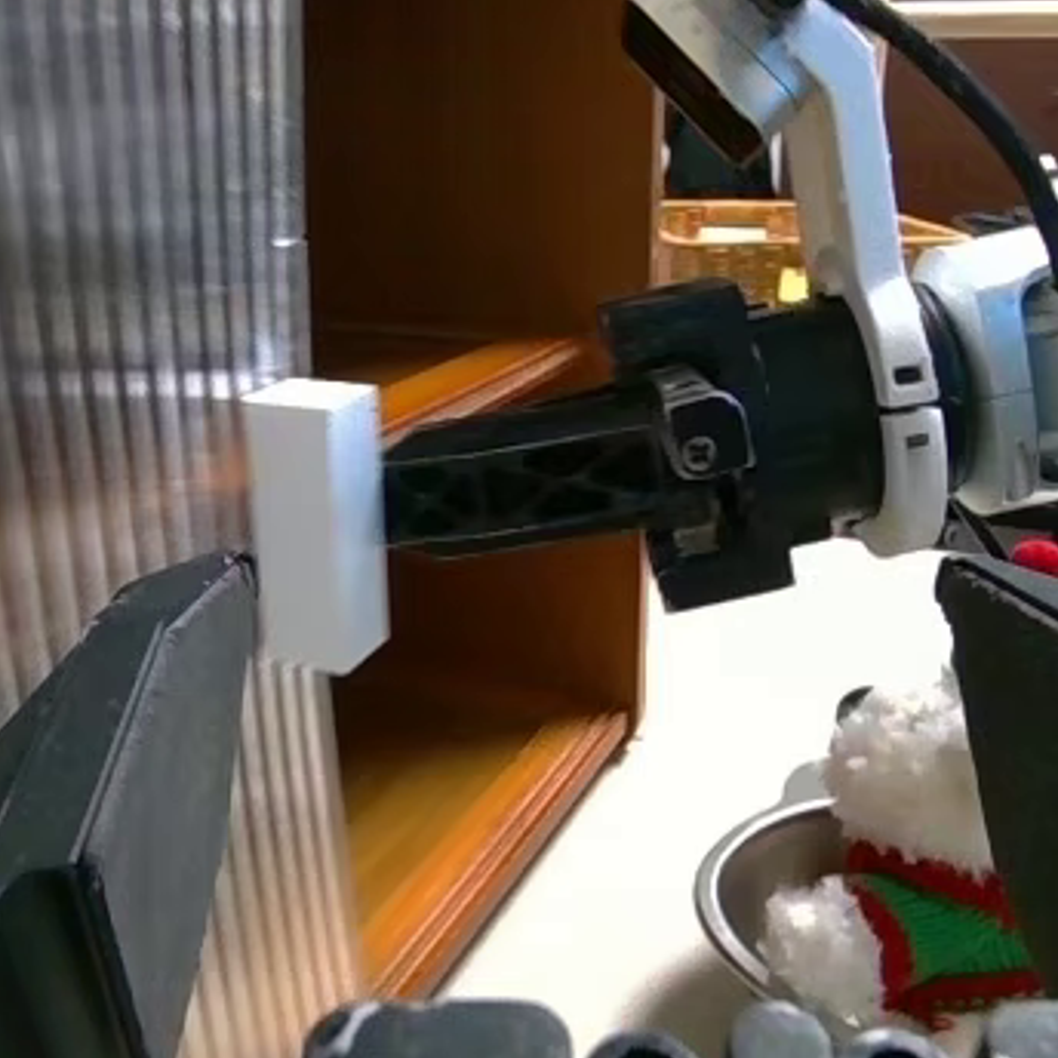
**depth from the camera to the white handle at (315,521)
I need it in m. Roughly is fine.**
0.21 m

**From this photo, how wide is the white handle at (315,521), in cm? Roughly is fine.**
2 cm

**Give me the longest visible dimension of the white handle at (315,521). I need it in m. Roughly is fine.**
0.05 m

